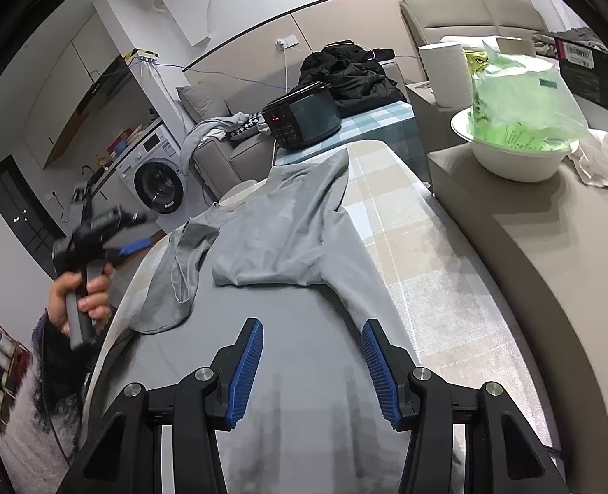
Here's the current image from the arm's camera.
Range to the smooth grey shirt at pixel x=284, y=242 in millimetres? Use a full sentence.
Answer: The smooth grey shirt at pixel x=284, y=242 appears at a camera distance of 348 millimetres.
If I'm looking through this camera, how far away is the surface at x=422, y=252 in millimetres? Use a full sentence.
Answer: The surface at x=422, y=252 sits 244 millimetres from the camera.
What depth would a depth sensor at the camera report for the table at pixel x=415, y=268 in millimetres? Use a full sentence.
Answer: The table at pixel x=415, y=268 has a depth from the camera of 234 millimetres.
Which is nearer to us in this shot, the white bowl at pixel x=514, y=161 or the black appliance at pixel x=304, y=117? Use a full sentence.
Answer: Out of the white bowl at pixel x=514, y=161 and the black appliance at pixel x=304, y=117, closest to the camera is the white bowl.
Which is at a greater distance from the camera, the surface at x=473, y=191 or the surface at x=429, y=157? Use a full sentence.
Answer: Of the surface at x=473, y=191 and the surface at x=429, y=157, the more distant from the viewpoint is the surface at x=429, y=157.
